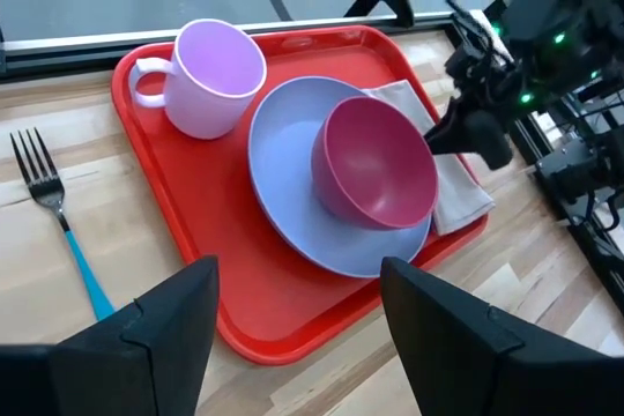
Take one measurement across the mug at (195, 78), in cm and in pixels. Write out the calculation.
Actual size ≈ 10.8 cm
Edges: (169, 118), (231, 25)
Size in the image = √((231 - 169)² + (118 - 25)²) = 112 px
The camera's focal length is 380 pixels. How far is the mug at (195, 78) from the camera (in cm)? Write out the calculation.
Distance = focal length · actual size / size in the image = 380 · 10.8 / 112 = 36.6 cm
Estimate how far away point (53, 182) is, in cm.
32.7
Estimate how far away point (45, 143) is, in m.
0.340
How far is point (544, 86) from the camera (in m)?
0.399
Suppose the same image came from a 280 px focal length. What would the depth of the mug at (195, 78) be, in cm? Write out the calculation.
Distance = focal length · actual size / size in the image = 280 · 10.8 / 112 = 27.0 cm
